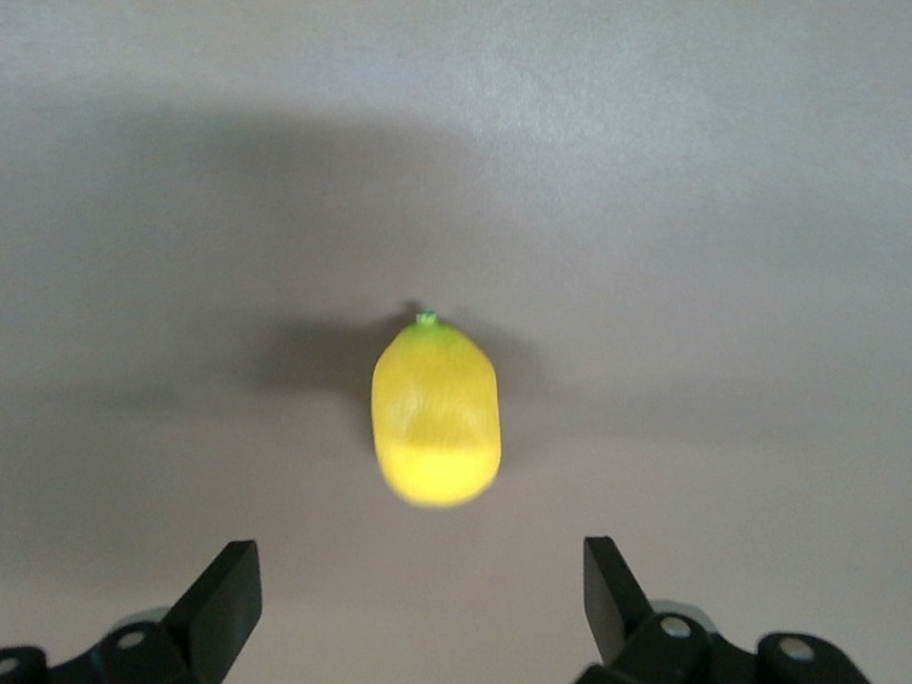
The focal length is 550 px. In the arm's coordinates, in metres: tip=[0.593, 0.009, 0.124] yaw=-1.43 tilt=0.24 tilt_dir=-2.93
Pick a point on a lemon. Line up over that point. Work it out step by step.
Lemon: pixel (435, 413)
Going straight down, the gripper lands at: (428, 435)
Error right in the image ≈ 0.003 m
Error up in the image ≈ 0.009 m
Image right, in the arm's axes = (cos(yaw), sin(yaw)) = (cos(-1.43), sin(-1.43)) = (0.140, -0.990)
Image up, in the arm's axes = (-sin(yaw), cos(yaw)) = (0.990, 0.140)
Move = error right × image right + error up × image up = 0.003 × (0.140, -0.990) + 0.009 × (0.990, 0.140) = (0.009, -0.002) m
Goal = tip + move = (0.593, 0.009) + (0.009, -0.002) = (0.602, 0.007) m
Distance to move = √(0.009² + (-0.002)²) = 0.009 m
Lined up before moving (within 0.02 m)? 0.009 < 0.02, so yes
